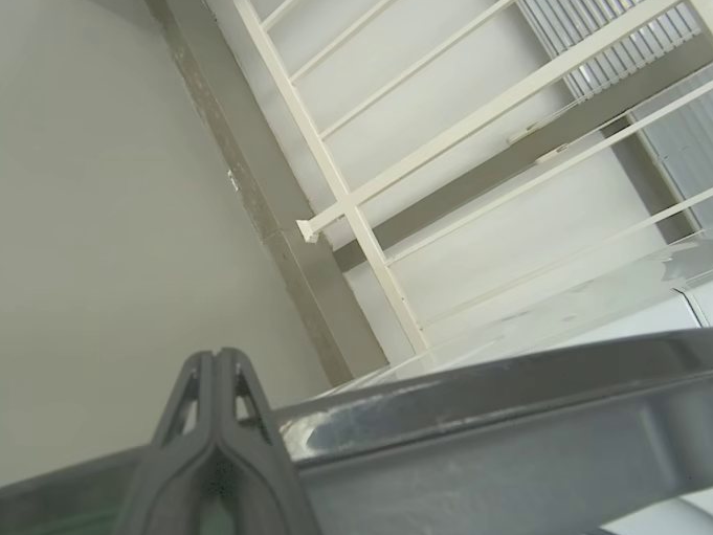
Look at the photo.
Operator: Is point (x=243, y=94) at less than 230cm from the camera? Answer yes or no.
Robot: Yes.
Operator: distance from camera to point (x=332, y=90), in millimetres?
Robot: 1307mm.
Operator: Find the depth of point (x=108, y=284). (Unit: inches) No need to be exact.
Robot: 31in.
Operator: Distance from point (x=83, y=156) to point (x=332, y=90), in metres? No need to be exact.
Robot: 0.66m.
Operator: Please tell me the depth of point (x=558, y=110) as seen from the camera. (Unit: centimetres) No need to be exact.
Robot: 116cm.
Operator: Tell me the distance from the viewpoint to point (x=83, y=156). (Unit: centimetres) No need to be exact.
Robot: 88cm.
